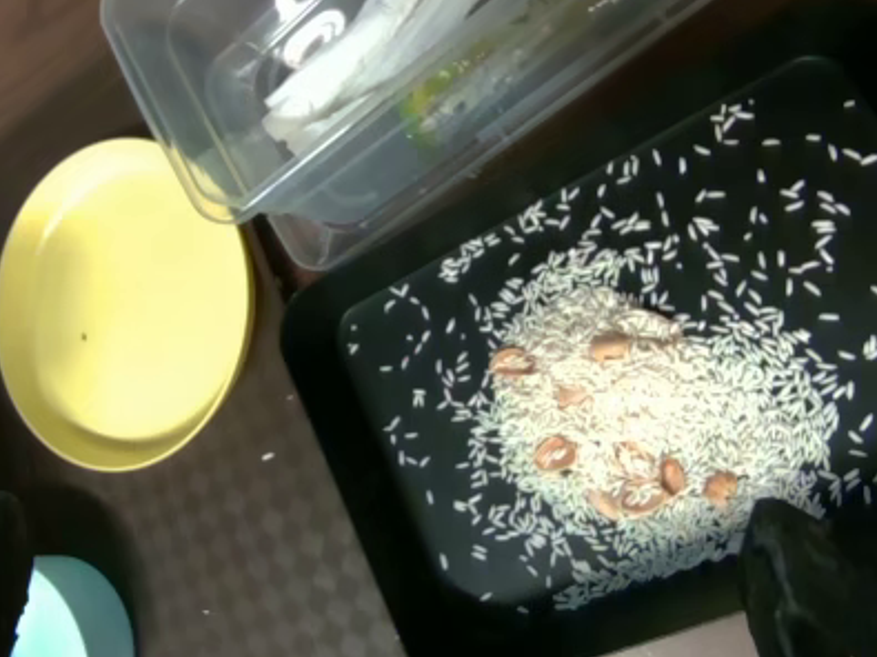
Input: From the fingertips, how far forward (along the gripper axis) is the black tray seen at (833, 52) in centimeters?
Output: 22.0
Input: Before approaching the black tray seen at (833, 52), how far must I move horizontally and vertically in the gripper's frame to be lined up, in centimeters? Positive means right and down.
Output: [+17.6, -4.2]
